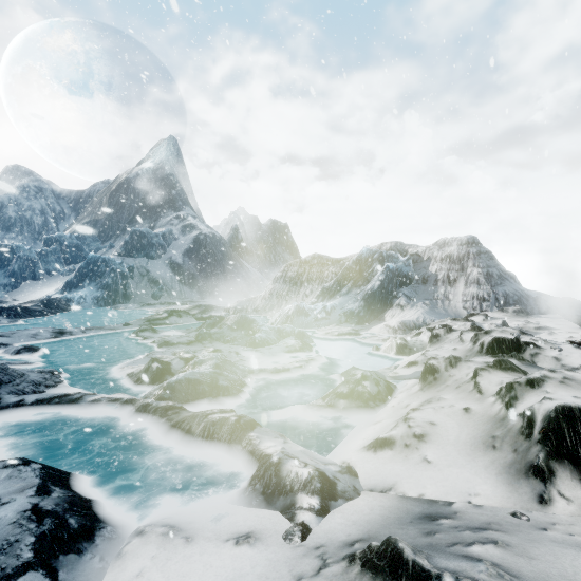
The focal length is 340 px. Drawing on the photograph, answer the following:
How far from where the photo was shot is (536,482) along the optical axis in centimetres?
329

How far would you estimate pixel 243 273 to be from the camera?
52909 millimetres

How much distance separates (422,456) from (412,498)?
2.21ft

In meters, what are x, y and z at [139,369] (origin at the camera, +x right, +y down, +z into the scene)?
(-4.02, 2.12, 9.37)

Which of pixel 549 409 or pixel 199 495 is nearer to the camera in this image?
pixel 549 409

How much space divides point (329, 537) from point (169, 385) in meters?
5.09

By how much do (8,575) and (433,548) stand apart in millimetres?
3293

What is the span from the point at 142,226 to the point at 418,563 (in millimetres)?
64164

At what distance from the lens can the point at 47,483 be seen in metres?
4.02

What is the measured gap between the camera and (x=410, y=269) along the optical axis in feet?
72.5

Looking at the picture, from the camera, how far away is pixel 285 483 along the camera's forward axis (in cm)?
395

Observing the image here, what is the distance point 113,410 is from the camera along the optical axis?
6.99 meters

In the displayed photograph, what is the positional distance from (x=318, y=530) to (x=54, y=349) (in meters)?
14.8

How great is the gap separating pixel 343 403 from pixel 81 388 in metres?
7.02

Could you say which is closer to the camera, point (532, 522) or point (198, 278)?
point (532, 522)

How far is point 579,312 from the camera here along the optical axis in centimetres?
1786

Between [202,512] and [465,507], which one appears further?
[202,512]

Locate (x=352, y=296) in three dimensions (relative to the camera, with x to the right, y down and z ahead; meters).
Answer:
(4.04, 0.38, 21.60)

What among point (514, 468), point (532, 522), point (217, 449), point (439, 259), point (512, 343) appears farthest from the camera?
point (439, 259)

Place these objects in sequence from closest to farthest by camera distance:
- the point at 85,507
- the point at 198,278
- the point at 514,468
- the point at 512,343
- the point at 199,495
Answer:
the point at 514,468 → the point at 85,507 → the point at 199,495 → the point at 512,343 → the point at 198,278

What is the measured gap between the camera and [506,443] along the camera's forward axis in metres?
3.81

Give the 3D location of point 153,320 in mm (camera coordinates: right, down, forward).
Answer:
(-8099, 1798, 20709)

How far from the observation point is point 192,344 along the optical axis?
13229 mm
